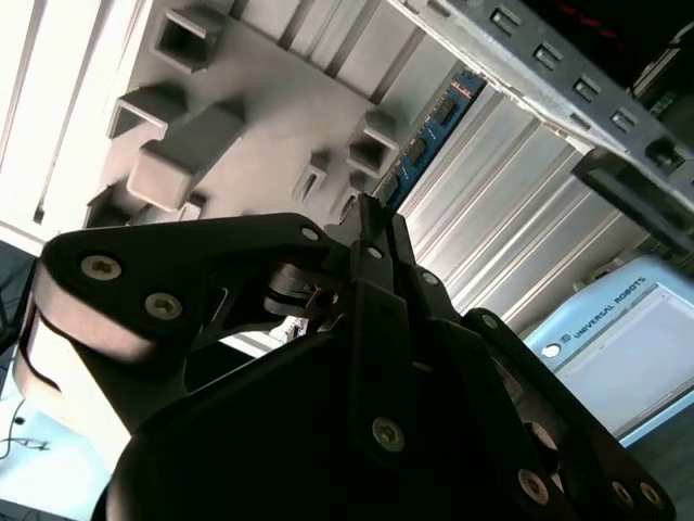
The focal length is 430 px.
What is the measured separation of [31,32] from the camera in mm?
313

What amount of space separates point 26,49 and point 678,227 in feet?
1.47

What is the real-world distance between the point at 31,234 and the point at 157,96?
199 mm

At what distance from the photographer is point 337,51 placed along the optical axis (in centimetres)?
31.7

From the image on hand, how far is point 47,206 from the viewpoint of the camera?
0.38 meters

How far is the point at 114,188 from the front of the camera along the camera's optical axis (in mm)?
364

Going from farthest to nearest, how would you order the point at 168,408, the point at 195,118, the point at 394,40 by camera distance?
the point at 394,40, the point at 195,118, the point at 168,408

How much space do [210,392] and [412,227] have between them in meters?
0.34

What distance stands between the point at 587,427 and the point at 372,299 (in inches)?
2.25

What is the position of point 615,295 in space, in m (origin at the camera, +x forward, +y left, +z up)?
(0.378, -0.240, -0.034)

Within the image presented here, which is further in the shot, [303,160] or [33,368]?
[303,160]

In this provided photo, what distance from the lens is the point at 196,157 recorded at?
9.24 inches

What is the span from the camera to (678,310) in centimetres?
40.1

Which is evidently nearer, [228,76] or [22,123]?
[228,76]

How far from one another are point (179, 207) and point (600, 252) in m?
0.37

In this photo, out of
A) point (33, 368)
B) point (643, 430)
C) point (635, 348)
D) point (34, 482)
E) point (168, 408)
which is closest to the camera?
point (168, 408)

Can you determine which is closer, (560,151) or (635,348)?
(560,151)

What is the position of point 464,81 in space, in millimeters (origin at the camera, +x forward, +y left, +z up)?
(147, -41, 60)

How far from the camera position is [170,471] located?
5.4 centimetres

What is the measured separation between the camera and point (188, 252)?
3.52 inches

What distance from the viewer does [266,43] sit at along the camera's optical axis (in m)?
0.31

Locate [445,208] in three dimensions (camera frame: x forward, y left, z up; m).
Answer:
(0.381, -0.088, 0.043)

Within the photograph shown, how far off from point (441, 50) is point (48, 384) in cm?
32.2
